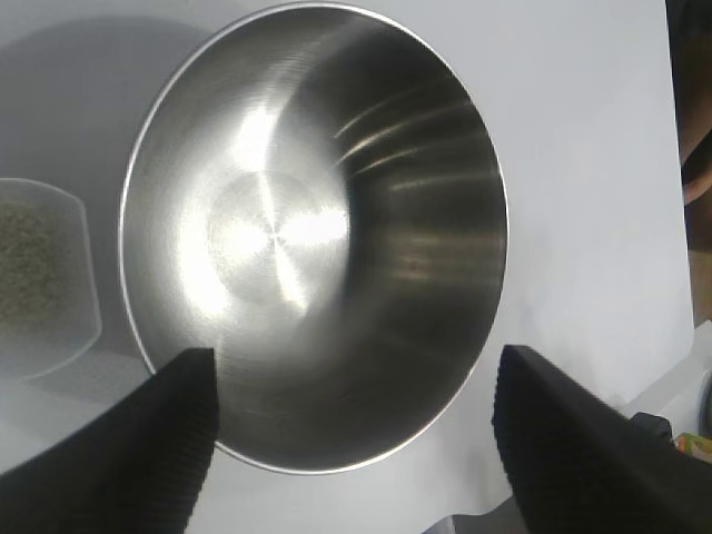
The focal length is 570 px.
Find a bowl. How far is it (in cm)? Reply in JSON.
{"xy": [50, 319], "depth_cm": 28.7}
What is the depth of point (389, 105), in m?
0.32
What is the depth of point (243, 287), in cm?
33.7
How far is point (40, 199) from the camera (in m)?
0.28
